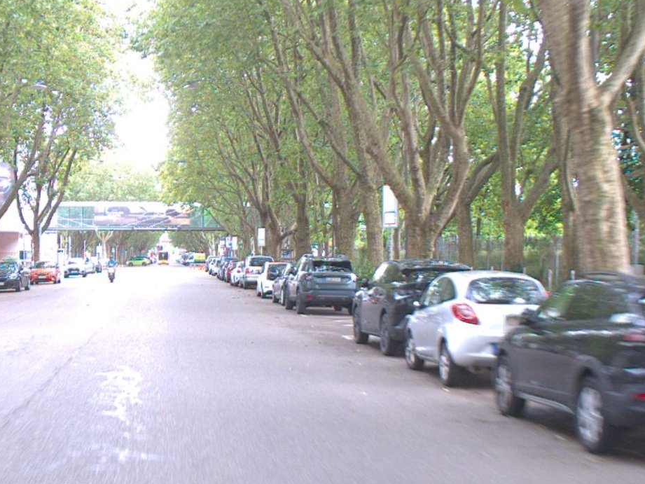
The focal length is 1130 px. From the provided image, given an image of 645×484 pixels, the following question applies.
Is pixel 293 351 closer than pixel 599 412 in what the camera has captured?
No

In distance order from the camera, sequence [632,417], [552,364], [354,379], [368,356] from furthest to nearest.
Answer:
[368,356], [354,379], [552,364], [632,417]

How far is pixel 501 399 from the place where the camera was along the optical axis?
13.1 m

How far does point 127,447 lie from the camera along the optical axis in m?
9.30

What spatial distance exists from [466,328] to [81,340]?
8763 millimetres

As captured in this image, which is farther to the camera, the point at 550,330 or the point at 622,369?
the point at 550,330

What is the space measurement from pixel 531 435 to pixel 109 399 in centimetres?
467

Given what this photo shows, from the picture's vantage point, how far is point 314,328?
27.0m

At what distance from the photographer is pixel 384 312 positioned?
20.9 m

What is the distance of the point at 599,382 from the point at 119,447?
420 cm

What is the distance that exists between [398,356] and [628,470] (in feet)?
35.8

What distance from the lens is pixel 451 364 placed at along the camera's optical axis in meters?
15.6

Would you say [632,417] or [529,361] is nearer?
[632,417]

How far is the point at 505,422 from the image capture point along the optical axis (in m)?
12.0

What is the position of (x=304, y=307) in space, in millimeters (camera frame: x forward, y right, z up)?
(33511, -541, -1859)

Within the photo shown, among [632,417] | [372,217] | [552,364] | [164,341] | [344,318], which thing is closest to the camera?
[632,417]

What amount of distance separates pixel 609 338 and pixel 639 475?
4.38 ft

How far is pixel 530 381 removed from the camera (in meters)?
12.0

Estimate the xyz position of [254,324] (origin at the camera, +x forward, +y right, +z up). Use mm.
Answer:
(28236, -1691, -1967)

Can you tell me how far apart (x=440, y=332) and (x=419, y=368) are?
5.65 ft

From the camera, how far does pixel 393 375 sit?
1671 centimetres

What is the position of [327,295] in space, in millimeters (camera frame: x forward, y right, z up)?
(32865, 125, -1496)

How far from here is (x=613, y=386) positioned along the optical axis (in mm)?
9818
